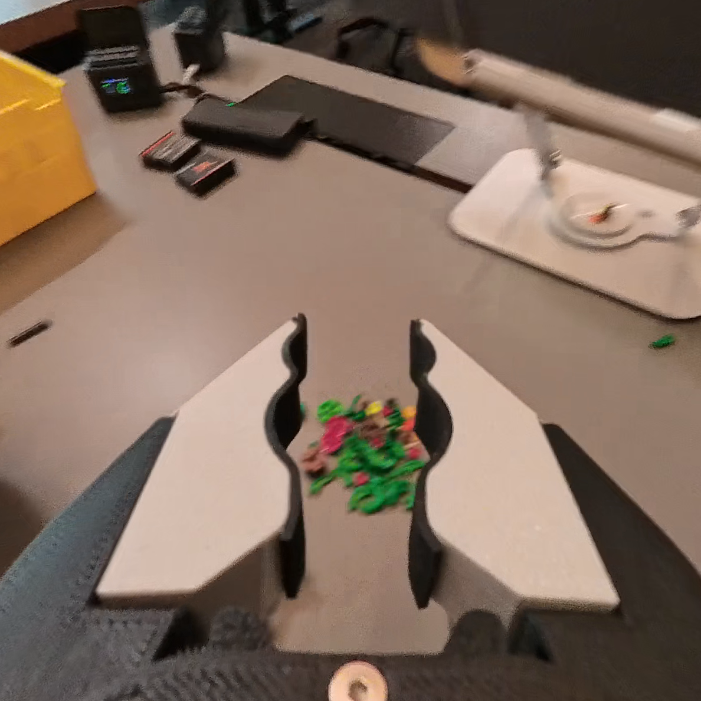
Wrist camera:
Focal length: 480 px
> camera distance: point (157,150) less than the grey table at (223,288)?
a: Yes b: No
b
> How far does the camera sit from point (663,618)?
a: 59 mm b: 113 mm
a
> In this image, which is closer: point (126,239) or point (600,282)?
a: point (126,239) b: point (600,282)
b
